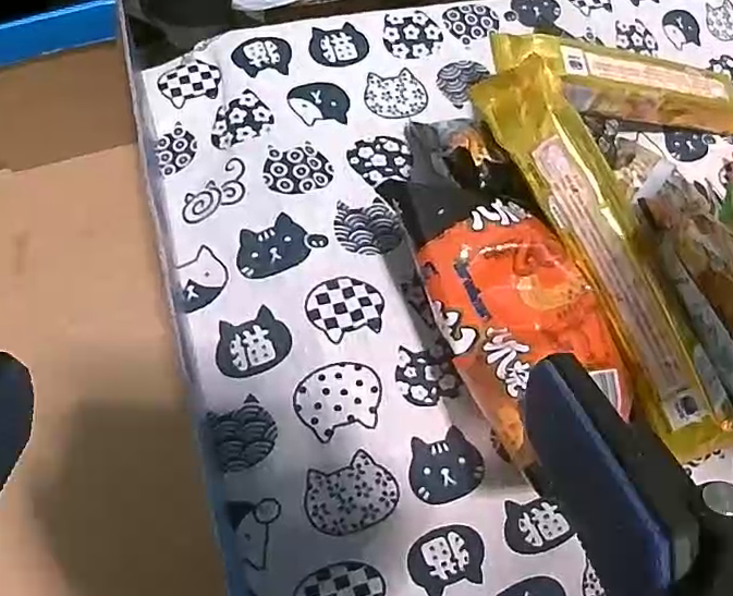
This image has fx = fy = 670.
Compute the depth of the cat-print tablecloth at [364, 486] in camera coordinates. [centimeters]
29.8 cm.
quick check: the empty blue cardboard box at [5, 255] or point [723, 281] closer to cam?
Point [723, 281].
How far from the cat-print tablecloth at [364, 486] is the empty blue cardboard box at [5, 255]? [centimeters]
23.3 cm.
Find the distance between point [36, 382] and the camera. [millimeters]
314 mm.
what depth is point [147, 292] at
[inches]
13.5 in.
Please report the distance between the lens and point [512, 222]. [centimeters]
30.4 cm.
